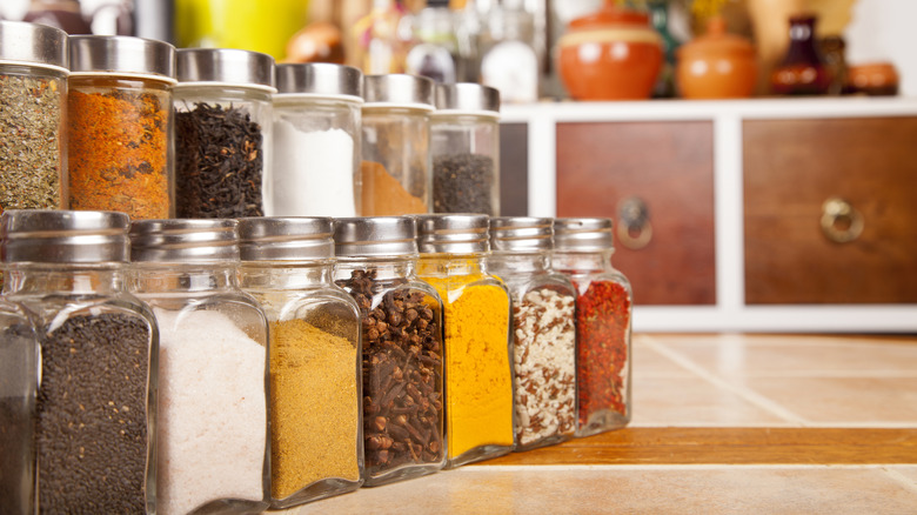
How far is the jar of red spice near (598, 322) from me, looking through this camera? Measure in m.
0.595
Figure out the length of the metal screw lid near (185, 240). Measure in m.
0.040
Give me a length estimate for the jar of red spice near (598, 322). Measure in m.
0.102
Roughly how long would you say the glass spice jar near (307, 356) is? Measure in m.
0.111
